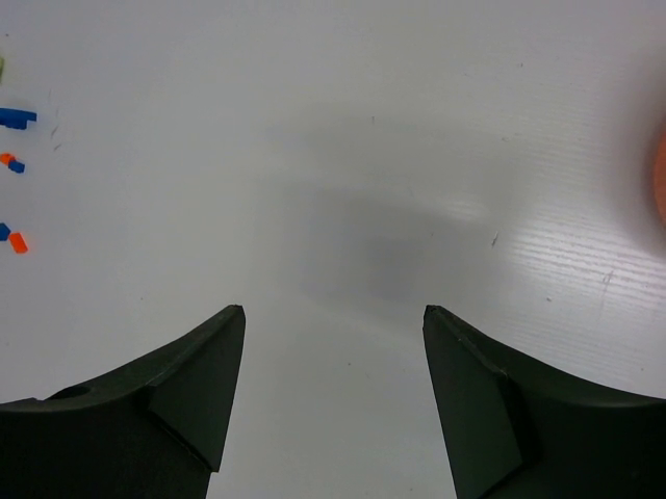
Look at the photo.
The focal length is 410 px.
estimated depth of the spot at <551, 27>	0.28 meters
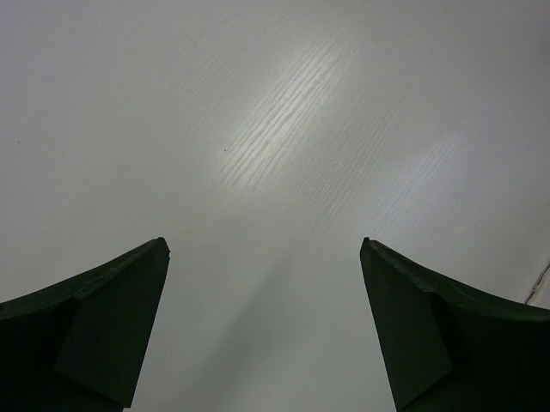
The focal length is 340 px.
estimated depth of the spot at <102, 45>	0.28 meters
